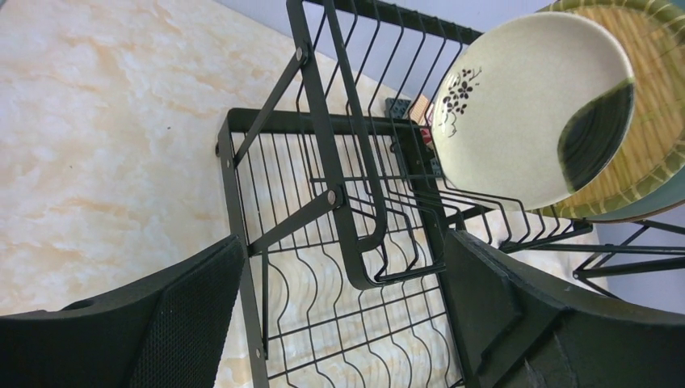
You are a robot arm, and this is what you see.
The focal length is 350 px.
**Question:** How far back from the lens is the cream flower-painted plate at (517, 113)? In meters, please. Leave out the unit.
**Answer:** 0.285

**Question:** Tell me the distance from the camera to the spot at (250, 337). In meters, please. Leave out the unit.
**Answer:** 0.348

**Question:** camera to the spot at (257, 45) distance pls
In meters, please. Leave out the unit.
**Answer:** 0.502

